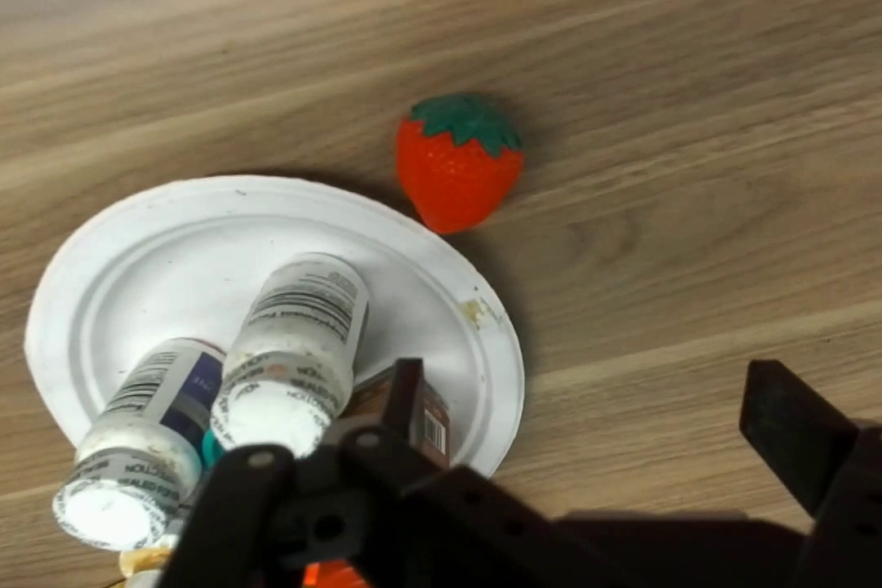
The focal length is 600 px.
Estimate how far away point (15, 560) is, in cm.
36.2
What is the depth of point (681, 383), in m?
0.305
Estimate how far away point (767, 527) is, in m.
0.095
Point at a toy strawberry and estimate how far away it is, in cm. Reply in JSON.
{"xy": [457, 167], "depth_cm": 19.9}
